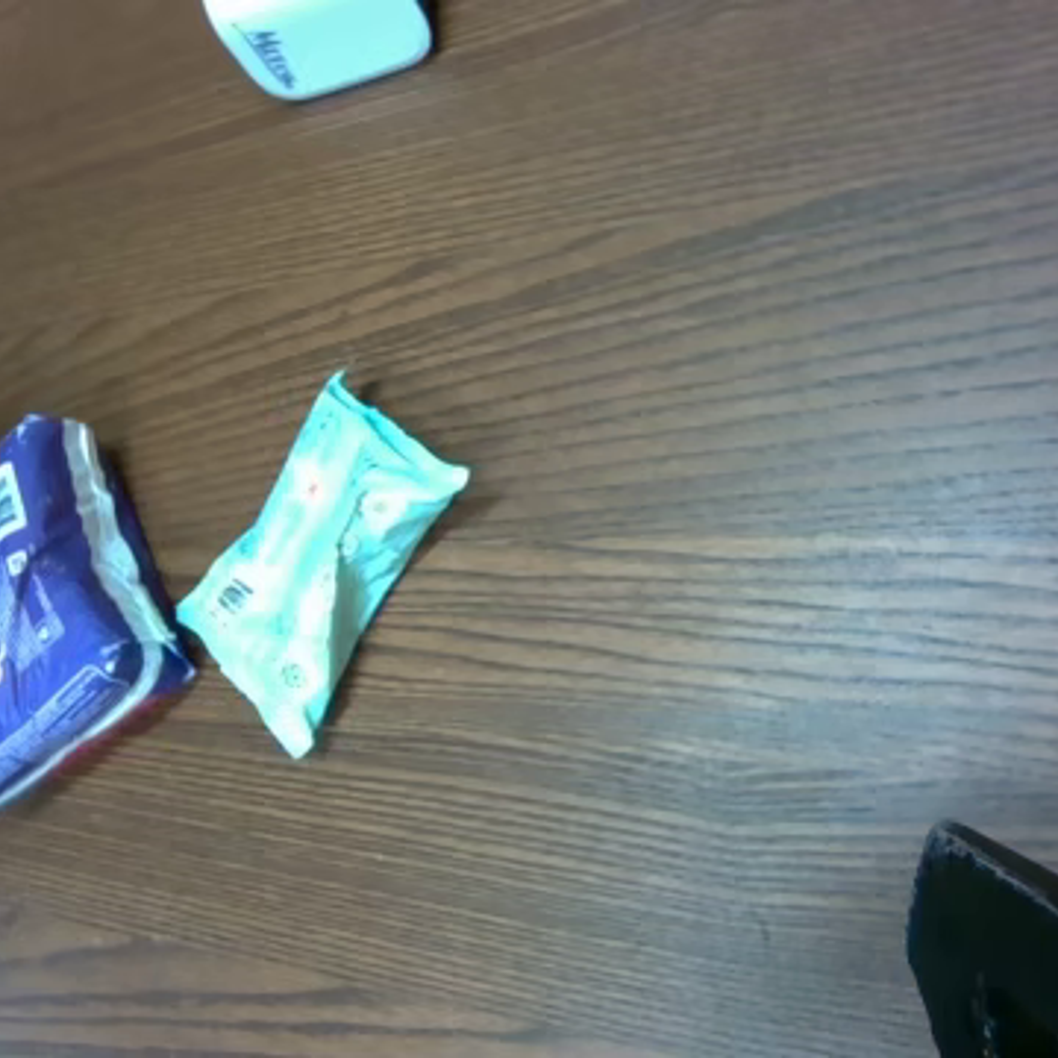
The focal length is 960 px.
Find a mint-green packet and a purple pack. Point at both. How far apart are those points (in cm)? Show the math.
Mint-green packet: at (280, 606), depth ≈ 36.3 cm
Purple pack: at (24, 633), depth ≈ 37.5 cm
Difference in the image plane ≈ 10.4 cm
Depth difference = 37.5 - 36.3 = 1.2 cm
Straight-line distance = √(difference in the image plane² + depth difference²) = √(10.4² + 1.2²) = 10.5 cm
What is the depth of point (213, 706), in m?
0.399
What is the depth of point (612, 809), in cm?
31.8
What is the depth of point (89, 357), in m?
0.475
